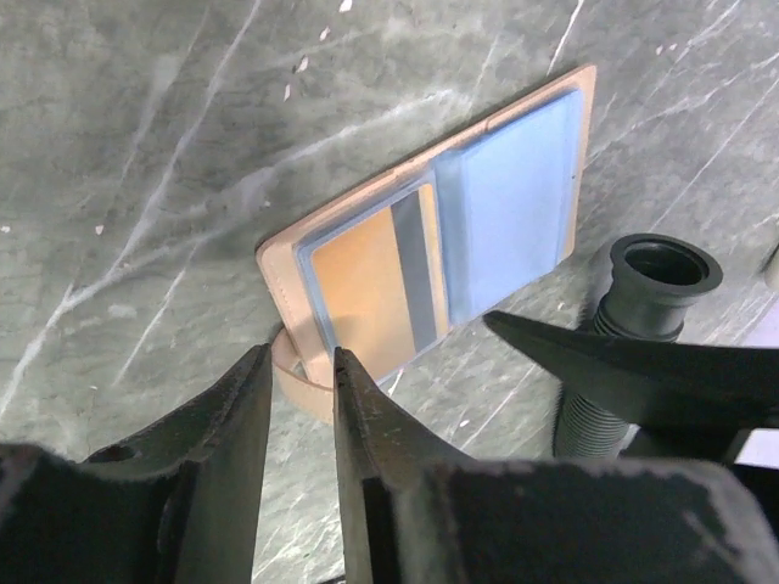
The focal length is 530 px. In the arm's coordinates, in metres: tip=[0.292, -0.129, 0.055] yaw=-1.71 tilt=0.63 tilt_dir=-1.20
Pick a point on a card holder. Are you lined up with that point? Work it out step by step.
Card holder: pixel (402, 260)
Spot straight below the gripper: (233, 281)
Gap right in the image ≈ 0.069 m
Gap up in the image ≈ -0.009 m, ignoring height (the point only appears above the landing spot because of the viewpoint)
Image right, in the arm's axes = (cos(yaw), sin(yaw)) = (cos(-1.71), sin(-1.71)) = (-0.139, -0.990)
Image up, in the arm's axes = (-sin(yaw), cos(yaw)) = (0.990, -0.139)
Move = gap right * image right + gap up * image up = 0.069 * (-0.139, -0.990) + (-0.009) * (0.990, -0.139) = (-0.019, -0.067) m
New position = tip + move = (0.292, -0.129) + (-0.019, -0.067) = (0.273, -0.196) m
Length of the move = sqrt((-0.019)^2 + (-0.067)^2) = 0.070 m
Lined up (within 0.02 m)? 0.070 >= 0.02, so no
